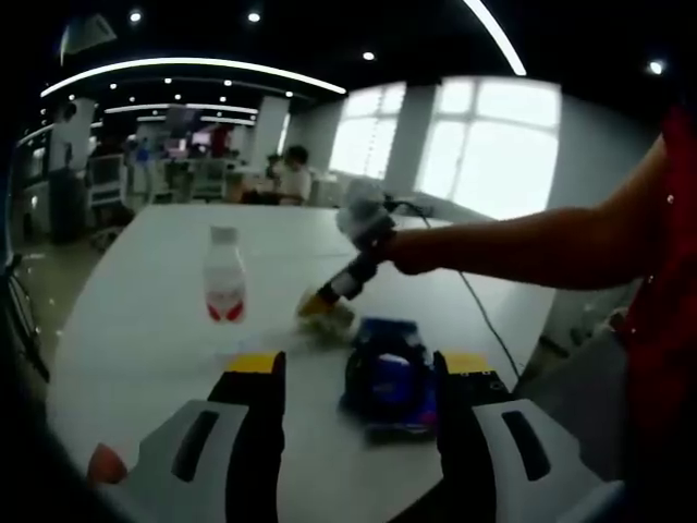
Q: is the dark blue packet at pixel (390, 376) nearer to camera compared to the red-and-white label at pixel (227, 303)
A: no
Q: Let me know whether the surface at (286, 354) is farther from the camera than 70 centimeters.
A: no
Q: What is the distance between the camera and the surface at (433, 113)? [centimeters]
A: 261.5
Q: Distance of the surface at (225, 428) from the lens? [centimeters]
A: 4.9
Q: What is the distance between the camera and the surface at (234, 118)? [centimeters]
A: 457.9
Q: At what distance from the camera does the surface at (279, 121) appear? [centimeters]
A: 480.7
